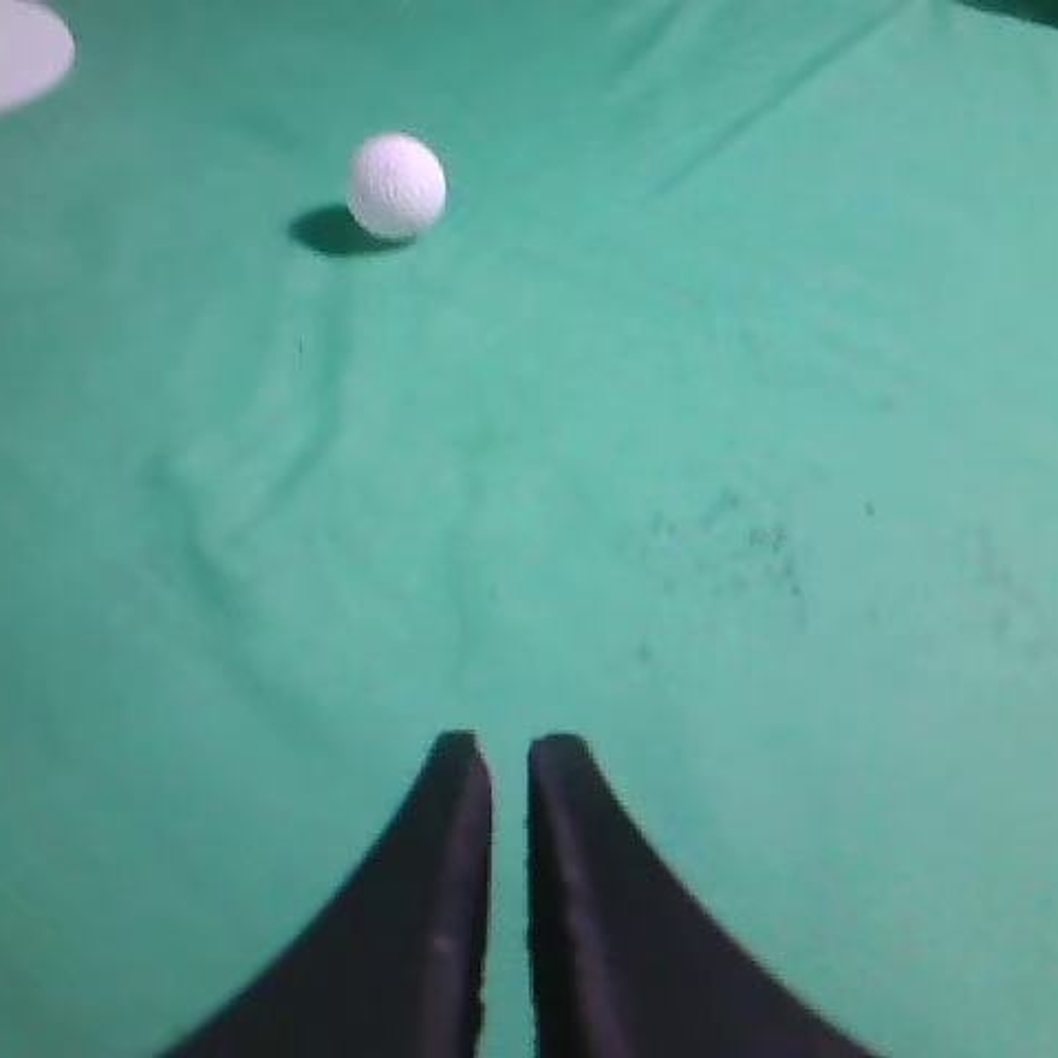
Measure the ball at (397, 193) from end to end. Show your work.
True size ≈ 4.1 cm
Endpoints: (397, 133), (397, 239)
Size in the image = 239 - 133 = 106 px
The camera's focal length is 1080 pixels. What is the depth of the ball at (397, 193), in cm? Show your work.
Depth = focal length · true size / size in the image = 1080 · 4.1 / 106 = 41.8 cm
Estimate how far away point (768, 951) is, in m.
0.242
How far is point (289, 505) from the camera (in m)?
0.338
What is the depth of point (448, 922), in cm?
7.9
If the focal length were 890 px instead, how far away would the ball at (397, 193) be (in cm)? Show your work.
Depth = focal length · true size / size in the image = 890 · 4.1 / 106 = 34.4 cm
